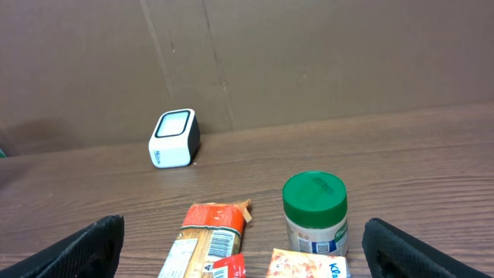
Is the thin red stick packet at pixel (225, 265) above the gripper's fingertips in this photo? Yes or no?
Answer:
No.
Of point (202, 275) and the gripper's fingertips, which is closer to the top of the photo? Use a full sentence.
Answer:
The gripper's fingertips are closer to the top edge than point (202, 275).
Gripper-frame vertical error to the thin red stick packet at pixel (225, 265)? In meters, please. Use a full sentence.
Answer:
The up/down offset of the thin red stick packet at pixel (225, 265) from the tool axis, in the gripper's own frame, is 0.155 meters down.
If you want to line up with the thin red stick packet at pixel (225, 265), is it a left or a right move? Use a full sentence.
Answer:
Relative to the gripper, the thin red stick packet at pixel (225, 265) is on the left.
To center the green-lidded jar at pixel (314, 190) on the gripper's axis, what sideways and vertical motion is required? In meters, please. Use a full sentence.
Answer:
To center the green-lidded jar at pixel (314, 190) on the tool axis, the gripper moves 0.072 meters right and 0.087 meters down.
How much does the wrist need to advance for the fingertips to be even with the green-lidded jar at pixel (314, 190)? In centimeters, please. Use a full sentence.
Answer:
Moving straight along its axis, the tool tip reaches the level of the green-lidded jar at pixel (314, 190) after 14.3 centimeters.
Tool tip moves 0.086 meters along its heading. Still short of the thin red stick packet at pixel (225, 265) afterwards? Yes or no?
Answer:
Yes.
